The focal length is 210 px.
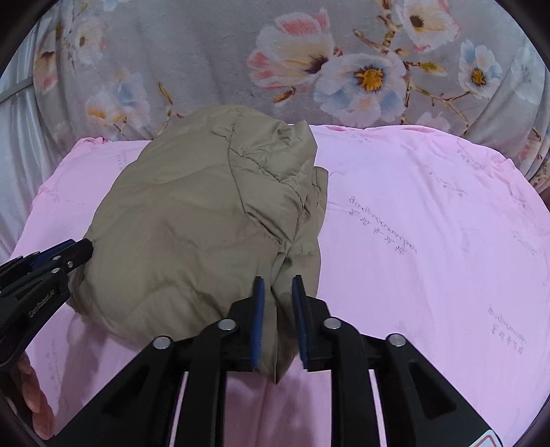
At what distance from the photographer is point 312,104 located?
40.0 centimetres

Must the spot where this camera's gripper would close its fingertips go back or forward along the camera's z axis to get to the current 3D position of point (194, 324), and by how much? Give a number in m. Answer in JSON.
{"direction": "back", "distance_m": 0.033}

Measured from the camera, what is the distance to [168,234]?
119 millimetres

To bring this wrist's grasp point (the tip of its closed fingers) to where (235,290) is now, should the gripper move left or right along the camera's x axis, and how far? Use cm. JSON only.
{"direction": "left", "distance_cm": 2.2}

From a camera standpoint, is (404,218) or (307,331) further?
(404,218)

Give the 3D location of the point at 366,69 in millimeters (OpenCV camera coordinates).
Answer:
(180, -321, 307)

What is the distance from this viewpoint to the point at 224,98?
392 millimetres

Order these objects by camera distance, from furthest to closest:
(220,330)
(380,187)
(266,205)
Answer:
1. (380,187)
2. (266,205)
3. (220,330)

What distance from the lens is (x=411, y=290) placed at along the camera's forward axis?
0.17 meters

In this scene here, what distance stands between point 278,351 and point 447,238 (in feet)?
0.81

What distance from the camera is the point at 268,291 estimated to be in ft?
0.38

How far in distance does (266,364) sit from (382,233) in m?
0.19

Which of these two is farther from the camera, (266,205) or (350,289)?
(350,289)

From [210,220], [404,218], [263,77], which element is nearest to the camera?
[210,220]

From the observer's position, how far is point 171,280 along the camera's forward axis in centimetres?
10.4

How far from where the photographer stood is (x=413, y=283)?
174 millimetres

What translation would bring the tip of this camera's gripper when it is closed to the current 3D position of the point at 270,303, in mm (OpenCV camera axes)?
(-4, 4, -15)

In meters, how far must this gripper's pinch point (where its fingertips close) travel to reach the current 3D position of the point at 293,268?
0.02

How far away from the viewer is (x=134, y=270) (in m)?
0.10

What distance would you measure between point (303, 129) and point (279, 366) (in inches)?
8.06

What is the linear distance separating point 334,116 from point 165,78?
15.54 inches

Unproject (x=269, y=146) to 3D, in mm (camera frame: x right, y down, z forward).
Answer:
(-6, -76, 185)

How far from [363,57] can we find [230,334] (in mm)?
472

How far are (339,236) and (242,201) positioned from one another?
0.410ft

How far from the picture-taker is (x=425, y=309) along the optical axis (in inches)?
6.04

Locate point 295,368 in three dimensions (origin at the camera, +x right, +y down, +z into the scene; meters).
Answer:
(0.014, 0.104, 0.135)

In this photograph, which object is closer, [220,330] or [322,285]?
[220,330]
